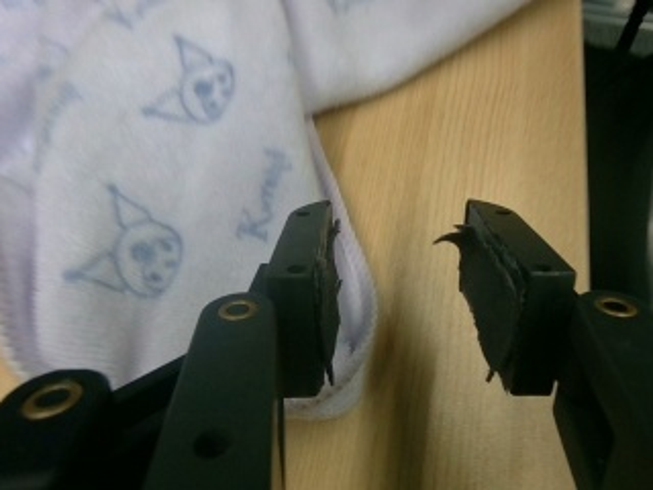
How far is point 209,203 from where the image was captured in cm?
13.0

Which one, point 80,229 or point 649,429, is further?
point 80,229

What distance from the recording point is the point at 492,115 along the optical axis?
158mm

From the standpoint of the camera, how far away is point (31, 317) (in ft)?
0.382

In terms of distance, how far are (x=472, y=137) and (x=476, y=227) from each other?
7.1 cm

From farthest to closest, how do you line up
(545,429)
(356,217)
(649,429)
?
(356,217) → (545,429) → (649,429)

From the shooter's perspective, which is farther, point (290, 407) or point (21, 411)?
point (290, 407)

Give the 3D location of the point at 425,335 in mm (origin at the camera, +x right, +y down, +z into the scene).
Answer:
(29, 27, 128)

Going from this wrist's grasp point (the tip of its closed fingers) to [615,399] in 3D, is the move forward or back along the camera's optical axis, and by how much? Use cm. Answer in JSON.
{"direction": "back", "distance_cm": 5.6}

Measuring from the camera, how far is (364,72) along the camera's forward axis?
0.162 m

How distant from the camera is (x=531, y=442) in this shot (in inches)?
4.55

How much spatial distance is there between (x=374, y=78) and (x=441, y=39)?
0.031m

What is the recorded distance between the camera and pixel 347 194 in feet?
0.484

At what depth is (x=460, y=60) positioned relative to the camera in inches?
6.62

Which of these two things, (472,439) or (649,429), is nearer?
(649,429)

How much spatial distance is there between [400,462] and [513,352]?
58mm

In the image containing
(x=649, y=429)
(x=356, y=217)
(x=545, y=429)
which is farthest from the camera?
(x=356, y=217)

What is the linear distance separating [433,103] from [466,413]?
0.353 feet

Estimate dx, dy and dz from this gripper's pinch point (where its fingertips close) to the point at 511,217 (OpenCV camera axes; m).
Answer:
(0.020, -0.008, -0.017)

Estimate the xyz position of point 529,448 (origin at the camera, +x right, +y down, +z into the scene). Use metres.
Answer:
(0.055, 0.055, 0.115)

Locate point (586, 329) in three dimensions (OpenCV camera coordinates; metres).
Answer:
(0.040, 0.013, 0.065)

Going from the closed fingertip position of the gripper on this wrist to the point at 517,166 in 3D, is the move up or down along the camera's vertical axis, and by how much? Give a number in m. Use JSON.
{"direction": "up", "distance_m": 0.029}

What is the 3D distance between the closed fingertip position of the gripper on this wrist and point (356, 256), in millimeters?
28

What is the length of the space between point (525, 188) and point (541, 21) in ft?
0.269

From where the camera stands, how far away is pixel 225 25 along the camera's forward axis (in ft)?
0.451

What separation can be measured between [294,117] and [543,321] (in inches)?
3.62

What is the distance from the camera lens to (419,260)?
0.138 metres
